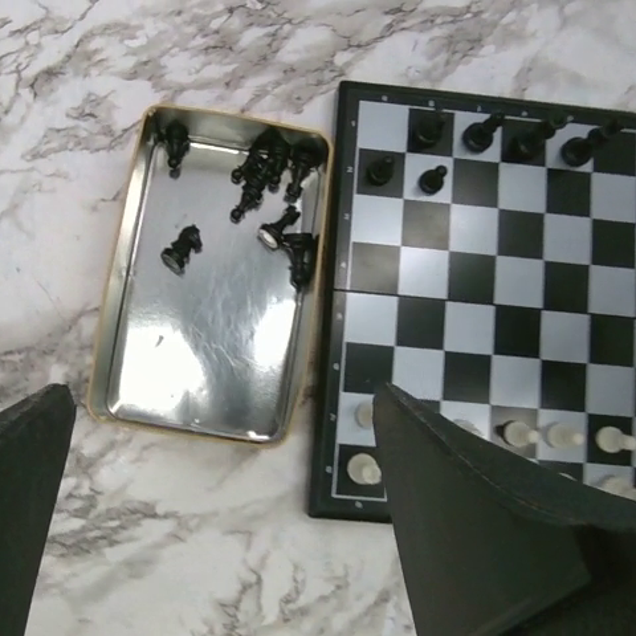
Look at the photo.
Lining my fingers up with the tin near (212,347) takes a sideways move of 1.5 centimeters left.
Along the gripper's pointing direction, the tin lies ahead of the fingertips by 14.7 centimeters.
